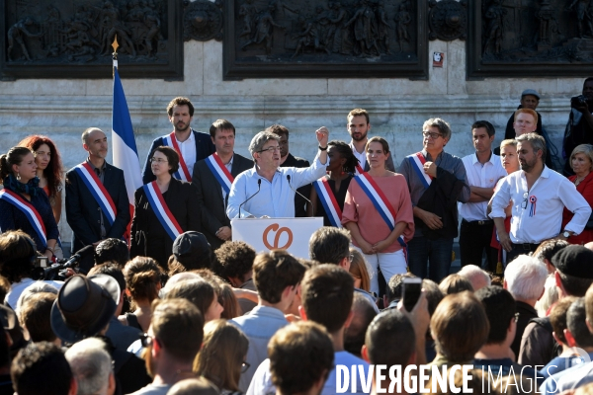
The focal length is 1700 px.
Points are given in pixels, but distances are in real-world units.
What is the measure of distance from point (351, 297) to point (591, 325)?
1.08m

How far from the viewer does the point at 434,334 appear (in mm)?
7298

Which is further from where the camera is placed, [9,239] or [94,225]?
[94,225]

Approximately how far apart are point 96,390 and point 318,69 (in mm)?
14220

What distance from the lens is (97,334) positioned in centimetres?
809

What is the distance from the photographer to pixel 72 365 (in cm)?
672

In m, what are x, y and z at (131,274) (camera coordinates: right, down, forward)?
(-0.97, 0.45, 9.97)

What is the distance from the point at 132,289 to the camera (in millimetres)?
9697

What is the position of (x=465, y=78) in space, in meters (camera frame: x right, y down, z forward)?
(2.08, -1.47, 21.03)

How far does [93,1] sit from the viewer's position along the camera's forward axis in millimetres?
21253

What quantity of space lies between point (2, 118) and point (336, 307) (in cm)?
1431

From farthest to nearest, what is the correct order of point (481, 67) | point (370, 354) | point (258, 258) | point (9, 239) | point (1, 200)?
1. point (481, 67)
2. point (1, 200)
3. point (9, 239)
4. point (258, 258)
5. point (370, 354)

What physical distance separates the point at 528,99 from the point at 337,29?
9.94 feet

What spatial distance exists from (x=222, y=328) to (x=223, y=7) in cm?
1397

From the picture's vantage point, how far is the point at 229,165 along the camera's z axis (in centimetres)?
1640

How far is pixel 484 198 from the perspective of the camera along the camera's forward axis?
16.8 metres

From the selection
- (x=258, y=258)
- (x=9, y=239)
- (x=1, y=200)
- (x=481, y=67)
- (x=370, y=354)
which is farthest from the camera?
(x=481, y=67)

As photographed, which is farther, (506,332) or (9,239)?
(9,239)

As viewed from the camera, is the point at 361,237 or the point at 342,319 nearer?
the point at 342,319

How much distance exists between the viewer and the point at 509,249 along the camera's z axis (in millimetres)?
15371

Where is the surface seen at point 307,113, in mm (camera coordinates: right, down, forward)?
(138, -1026, 20624)

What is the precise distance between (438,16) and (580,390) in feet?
52.1

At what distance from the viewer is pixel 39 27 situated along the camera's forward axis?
21.4 meters
